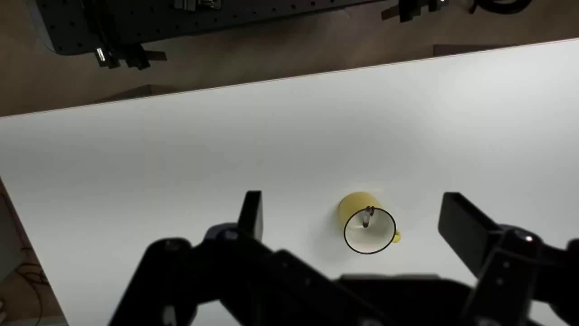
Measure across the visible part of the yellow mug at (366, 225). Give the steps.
Actual size ≈ 11.8 cm
Opposite edges: (351, 193), (379, 251)
Size in pixels = √((379 - 351)² + (251 - 193)²) = 64 px
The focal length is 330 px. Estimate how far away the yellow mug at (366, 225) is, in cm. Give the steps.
Distance = focal length × actual size / size in pixels = 330 × 11.8 / 64 = 60.8 cm
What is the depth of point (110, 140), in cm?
58.8
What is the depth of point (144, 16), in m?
0.510
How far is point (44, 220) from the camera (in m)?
0.633
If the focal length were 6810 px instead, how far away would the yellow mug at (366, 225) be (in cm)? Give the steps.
Distance = focal length × actual size / size in pixels = 6810 × 11.8 / 64 = 1255.6 cm
